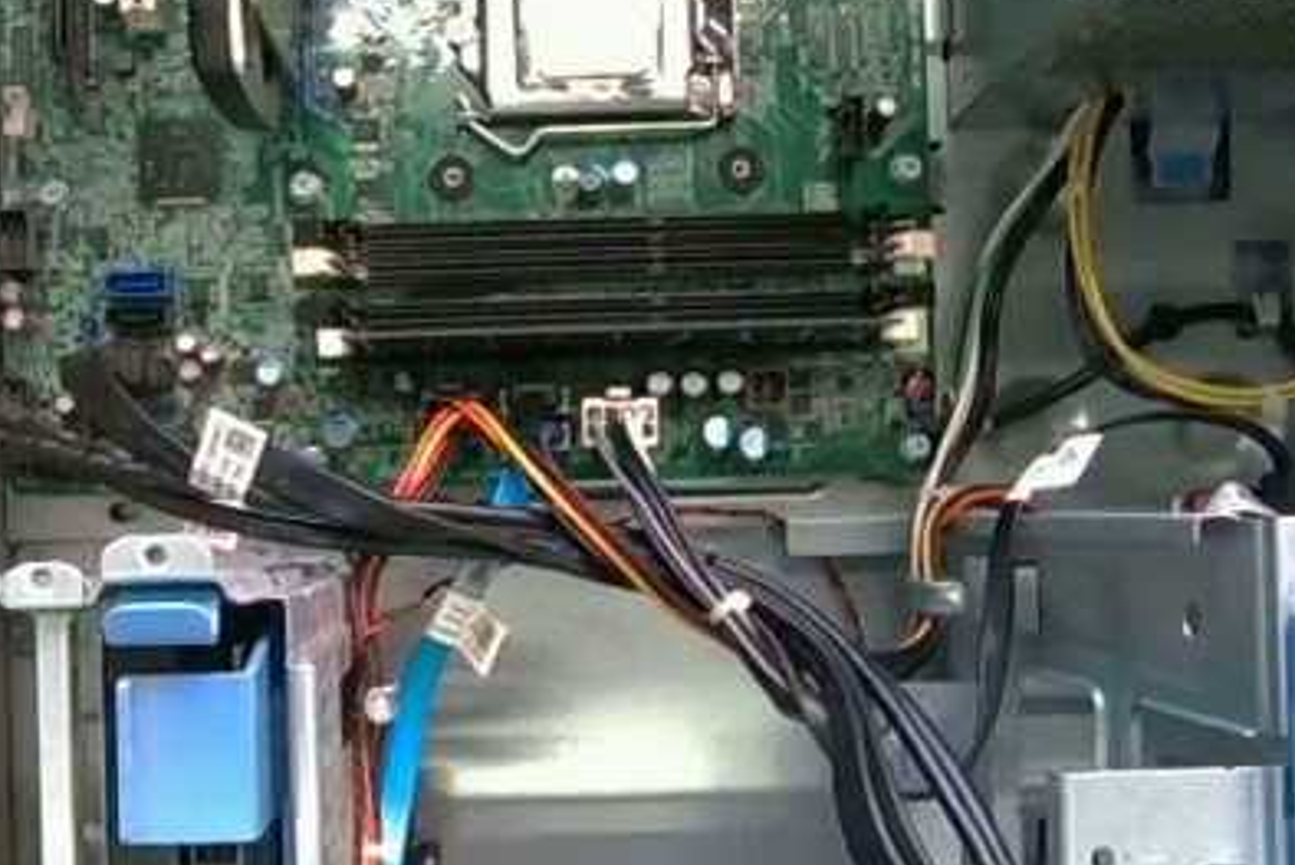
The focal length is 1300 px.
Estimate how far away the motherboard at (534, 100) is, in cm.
34.3
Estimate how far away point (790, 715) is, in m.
0.29
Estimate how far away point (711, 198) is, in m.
0.34
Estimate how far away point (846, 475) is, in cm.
34.9
